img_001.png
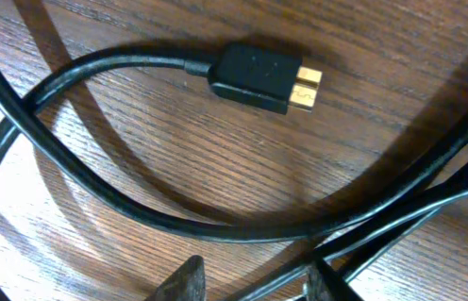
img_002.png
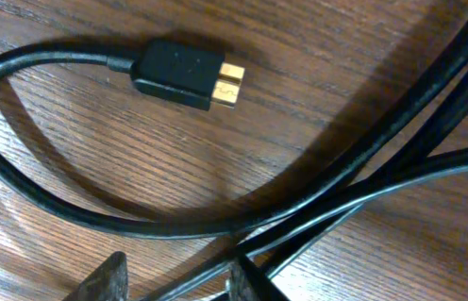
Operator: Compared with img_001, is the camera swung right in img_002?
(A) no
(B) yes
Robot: B
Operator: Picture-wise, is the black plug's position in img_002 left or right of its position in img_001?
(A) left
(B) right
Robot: A
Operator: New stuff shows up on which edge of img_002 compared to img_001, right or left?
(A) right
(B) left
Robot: A
